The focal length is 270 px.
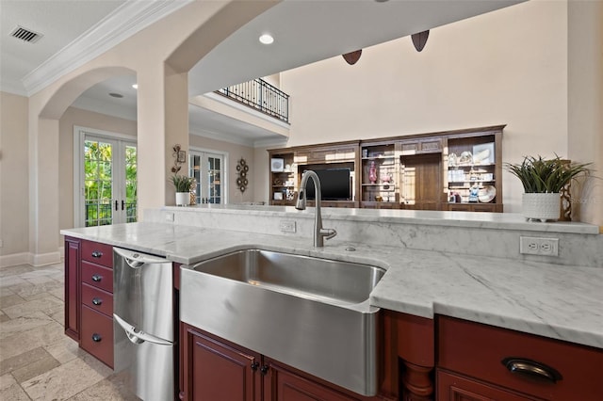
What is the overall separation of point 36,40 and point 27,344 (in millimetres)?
3261

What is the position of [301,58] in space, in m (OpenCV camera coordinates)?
(0.01, -1.72, 3.29)

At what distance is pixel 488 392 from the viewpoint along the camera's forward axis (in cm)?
70

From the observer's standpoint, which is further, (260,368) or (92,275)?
(92,275)

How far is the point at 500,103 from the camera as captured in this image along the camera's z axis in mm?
5051

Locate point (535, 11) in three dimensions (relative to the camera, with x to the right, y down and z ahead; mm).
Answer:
(4202, -3391, 4852)

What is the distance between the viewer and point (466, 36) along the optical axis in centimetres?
542

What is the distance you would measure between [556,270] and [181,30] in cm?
300

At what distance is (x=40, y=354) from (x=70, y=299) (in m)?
0.43

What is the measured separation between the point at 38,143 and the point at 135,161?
1464 mm

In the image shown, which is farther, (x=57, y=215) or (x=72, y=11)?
(x=57, y=215)

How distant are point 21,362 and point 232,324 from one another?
203 cm

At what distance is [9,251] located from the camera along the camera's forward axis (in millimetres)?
4191

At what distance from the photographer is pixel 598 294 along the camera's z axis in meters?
0.80

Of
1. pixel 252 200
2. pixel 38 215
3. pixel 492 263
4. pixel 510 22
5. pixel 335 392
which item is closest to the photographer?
pixel 335 392

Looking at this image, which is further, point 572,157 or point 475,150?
point 475,150

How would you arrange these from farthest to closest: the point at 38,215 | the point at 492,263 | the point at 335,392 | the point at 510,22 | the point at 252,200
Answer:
the point at 252,200 → the point at 510,22 → the point at 38,215 → the point at 492,263 → the point at 335,392

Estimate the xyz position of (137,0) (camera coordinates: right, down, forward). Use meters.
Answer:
(-1.52, -1.85, 2.50)

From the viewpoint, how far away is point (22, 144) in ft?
14.0

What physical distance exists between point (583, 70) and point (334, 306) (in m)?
1.46

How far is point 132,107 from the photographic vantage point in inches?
204

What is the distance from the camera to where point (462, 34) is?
5.46 metres

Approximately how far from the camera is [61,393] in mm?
1618
